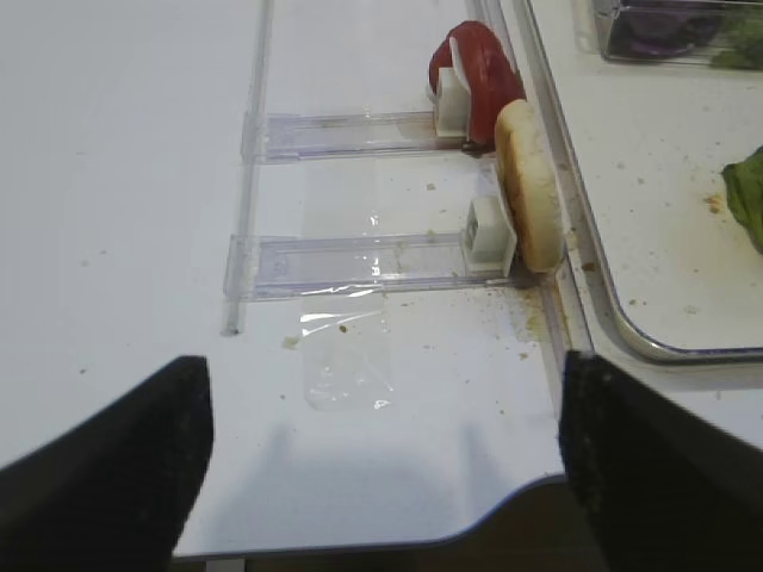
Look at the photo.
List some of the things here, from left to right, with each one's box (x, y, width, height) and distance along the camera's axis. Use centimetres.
1. clear tape piece: [225, 232, 283, 69]; 32.7 cm
2. clear tape piece: [262, 112, 203, 50]; 38.4 cm
3. clear tape piece: [299, 291, 94, 120]; 30.1 cm
4. red tomato: [429, 21, 96, 124]; 33.3 cm
5. white plastic pusher block: [434, 38, 37, 99]; 35.4 cm
6. white plastic pusher block: [465, 195, 52, 81]; 29.2 cm
7. bread bun slice: [495, 100, 69, 173]; 25.2 cm
8. white tray: [527, 0, 236, 360]; 37.1 cm
9. clear plastic container: [593, 0, 170, 70]; 41.1 cm

